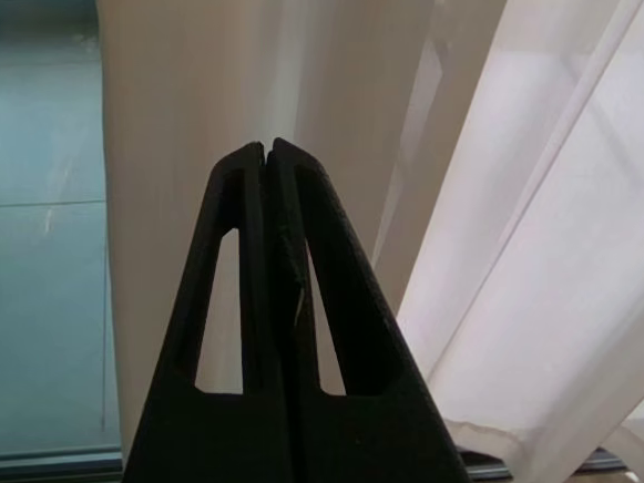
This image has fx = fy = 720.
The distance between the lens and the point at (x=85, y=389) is 93.9 cm.
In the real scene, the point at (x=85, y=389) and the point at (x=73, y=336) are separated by 8.7 cm, point to point.
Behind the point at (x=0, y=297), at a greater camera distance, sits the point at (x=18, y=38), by 39.5 cm.
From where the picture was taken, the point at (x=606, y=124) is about 54.0 cm away.
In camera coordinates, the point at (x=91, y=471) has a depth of 81.1 cm.
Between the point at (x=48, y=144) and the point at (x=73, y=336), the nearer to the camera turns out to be the point at (x=73, y=336).
